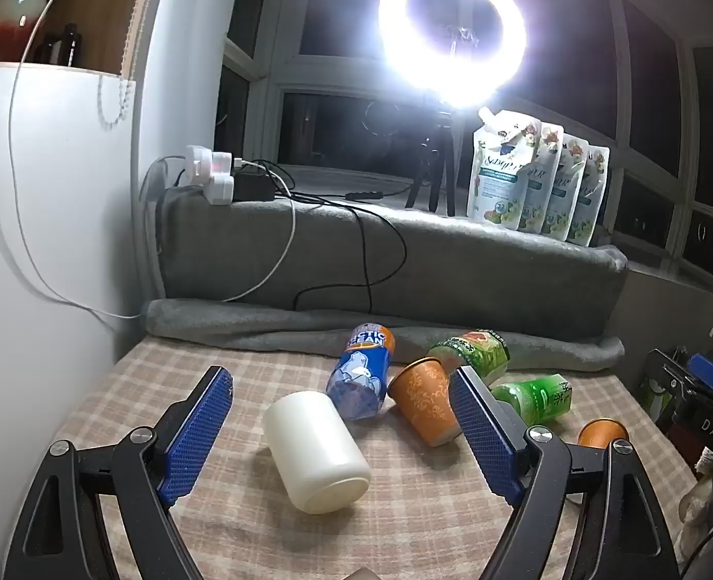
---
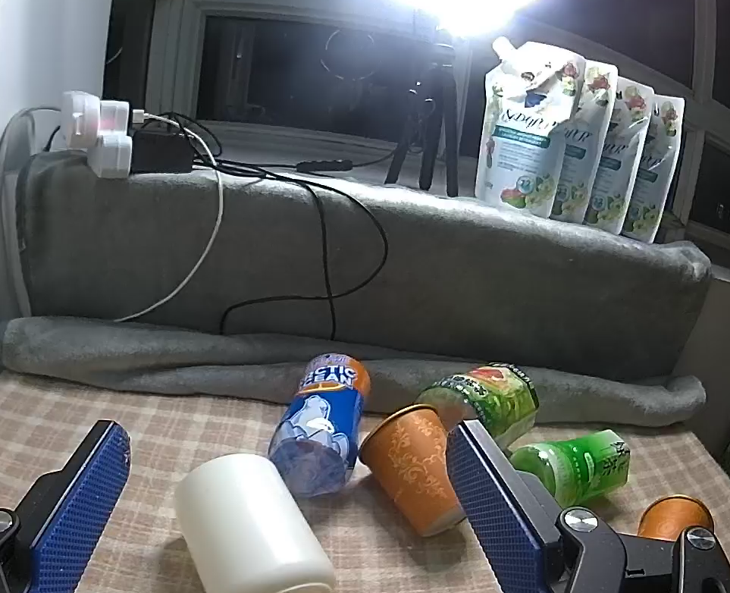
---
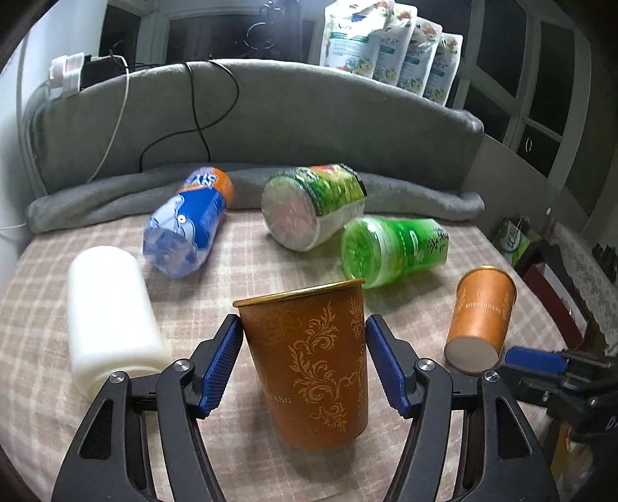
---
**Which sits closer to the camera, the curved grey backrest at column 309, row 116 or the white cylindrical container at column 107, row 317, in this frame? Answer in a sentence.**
Looking at the curved grey backrest at column 309, row 116 and the white cylindrical container at column 107, row 317, what sits nearer the lens is the white cylindrical container.

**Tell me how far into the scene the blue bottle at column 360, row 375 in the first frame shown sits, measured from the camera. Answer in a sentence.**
The blue bottle at column 360, row 375 in the first frame shown lies at roughly 32.6 centimetres from the camera.

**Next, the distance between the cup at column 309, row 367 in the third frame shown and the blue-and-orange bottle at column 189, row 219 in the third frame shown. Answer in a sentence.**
The blue-and-orange bottle at column 189, row 219 in the third frame shown lies at a distance from the cup at column 309, row 367 in the third frame shown of about 15.5 centimetres.

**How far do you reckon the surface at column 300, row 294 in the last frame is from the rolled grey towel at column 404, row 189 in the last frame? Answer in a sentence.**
Going straight from the surface at column 300, row 294 in the last frame to the rolled grey towel at column 404, row 189 in the last frame covers 31.3 centimetres.

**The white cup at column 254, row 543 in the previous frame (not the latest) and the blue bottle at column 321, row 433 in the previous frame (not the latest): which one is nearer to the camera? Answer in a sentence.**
Between the blue bottle at column 321, row 433 in the previous frame (not the latest) and the white cup at column 254, row 543 in the previous frame (not the latest), the nearer to the camera turns out to be the white cup.

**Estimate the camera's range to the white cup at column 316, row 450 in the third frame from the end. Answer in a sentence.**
The range from the camera to the white cup at column 316, row 450 in the third frame from the end is 22.4 centimetres.

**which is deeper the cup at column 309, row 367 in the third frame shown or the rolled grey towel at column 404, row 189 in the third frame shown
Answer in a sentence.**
Between the cup at column 309, row 367 in the third frame shown and the rolled grey towel at column 404, row 189 in the third frame shown, the greater distance from the camera belongs to the rolled grey towel.

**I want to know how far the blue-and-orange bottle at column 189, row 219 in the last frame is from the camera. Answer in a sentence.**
The distance between the lens and the blue-and-orange bottle at column 189, row 219 in the last frame is 18.2 centimetres.

